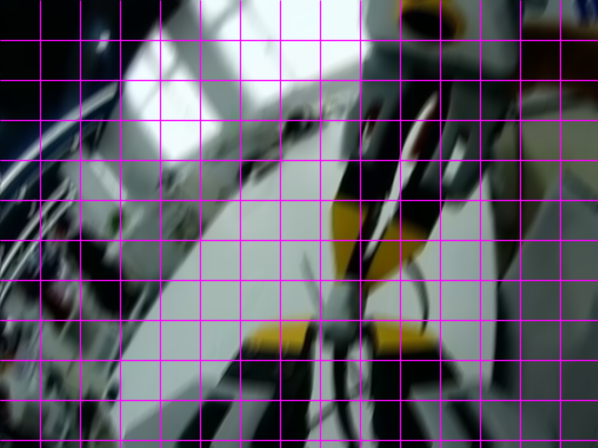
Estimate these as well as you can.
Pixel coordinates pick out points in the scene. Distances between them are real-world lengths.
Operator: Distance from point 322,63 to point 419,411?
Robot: 250 centimeters
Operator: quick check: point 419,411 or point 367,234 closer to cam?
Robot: point 419,411
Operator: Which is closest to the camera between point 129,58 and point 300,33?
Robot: point 300,33
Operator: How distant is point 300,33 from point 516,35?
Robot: 244 centimeters
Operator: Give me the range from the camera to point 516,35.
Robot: 6 centimeters
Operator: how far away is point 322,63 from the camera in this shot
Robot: 209 centimeters
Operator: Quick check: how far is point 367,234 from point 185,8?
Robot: 317 centimeters
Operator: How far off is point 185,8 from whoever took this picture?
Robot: 203 centimeters
